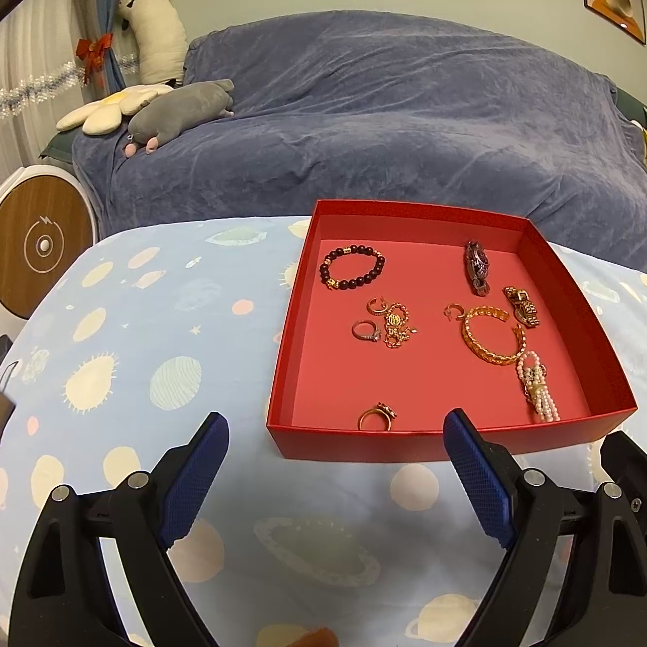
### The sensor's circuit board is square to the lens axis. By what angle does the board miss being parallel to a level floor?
42 degrees

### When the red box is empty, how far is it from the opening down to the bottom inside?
4.6 centimetres

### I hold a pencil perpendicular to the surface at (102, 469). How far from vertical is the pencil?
0 degrees

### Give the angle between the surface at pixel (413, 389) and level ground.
2 degrees

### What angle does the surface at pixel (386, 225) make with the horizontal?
86 degrees

